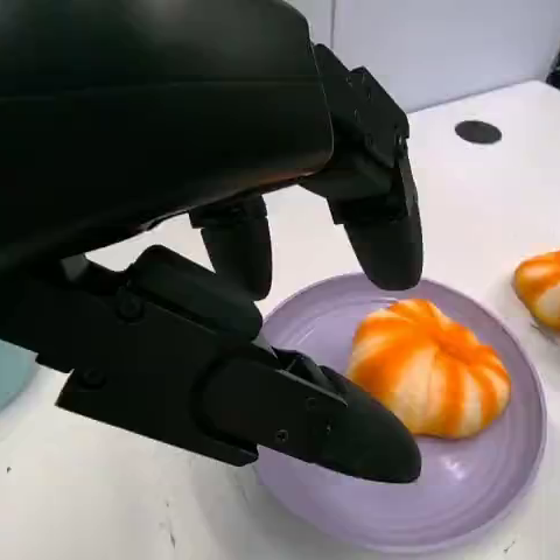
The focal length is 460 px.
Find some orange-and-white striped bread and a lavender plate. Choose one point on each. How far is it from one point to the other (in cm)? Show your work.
Orange-and-white striped bread: pixel (427, 368), depth ≈ 28.8 cm
Lavender plate: pixel (427, 502), depth ≈ 27.4 cm
Gap across the image ≈ 7.9 cm
Depth gap = 28.8 − 27.4 = 1.4 cm
Total distance = √(gap across the image² + depth gap²) = √(7.9² + 1.4²) = 8.0 cm
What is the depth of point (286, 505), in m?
0.253
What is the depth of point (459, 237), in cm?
44.4
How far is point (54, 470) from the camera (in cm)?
28.5
